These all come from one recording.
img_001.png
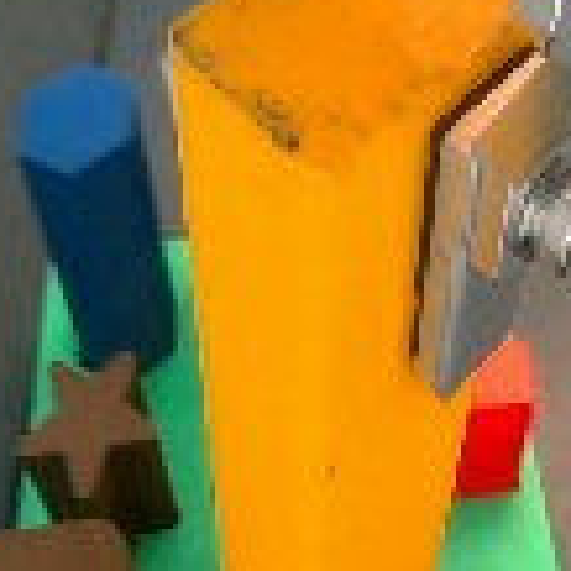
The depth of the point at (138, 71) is 23.5 inches.
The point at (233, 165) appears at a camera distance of 5.0 inches.
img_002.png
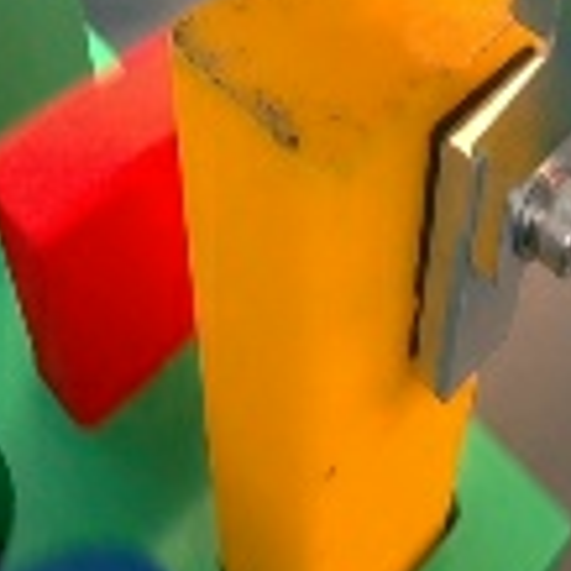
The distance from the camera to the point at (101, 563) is 5.1 inches.
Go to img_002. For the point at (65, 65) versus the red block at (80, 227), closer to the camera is the red block at (80, 227).
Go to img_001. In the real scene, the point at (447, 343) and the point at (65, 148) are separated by 8.8 inches, point to point.
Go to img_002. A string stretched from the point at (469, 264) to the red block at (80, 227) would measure 3.2 inches.
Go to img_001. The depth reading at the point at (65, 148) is 12.8 inches.
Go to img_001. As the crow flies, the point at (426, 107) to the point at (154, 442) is 8.6 inches.
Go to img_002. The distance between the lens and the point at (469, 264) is 4.7 inches.
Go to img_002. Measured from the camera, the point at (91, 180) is 6.7 inches away.
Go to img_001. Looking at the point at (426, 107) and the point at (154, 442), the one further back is the point at (154, 442).
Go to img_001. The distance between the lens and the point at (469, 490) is 13.6 inches.
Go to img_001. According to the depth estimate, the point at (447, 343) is 5.4 inches from the camera.
